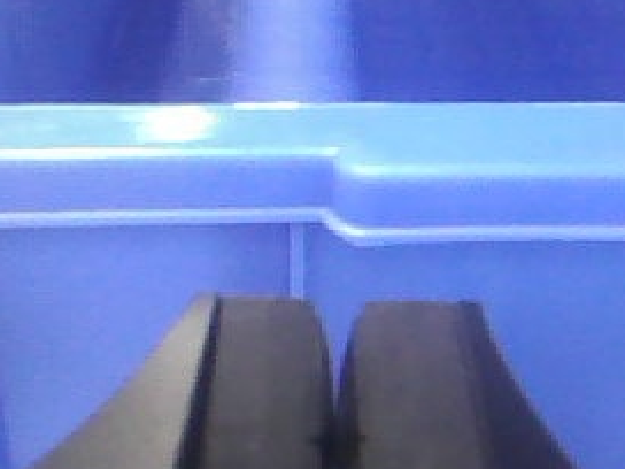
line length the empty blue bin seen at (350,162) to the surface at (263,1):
43.4 cm
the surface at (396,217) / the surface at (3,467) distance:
11.1 cm
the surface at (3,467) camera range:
25.2 cm
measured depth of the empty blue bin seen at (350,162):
19.6 cm
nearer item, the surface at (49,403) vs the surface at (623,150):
the surface at (623,150)
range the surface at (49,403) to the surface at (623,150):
12.7 cm
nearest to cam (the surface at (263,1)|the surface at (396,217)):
the surface at (396,217)
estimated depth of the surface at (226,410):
10.3 cm
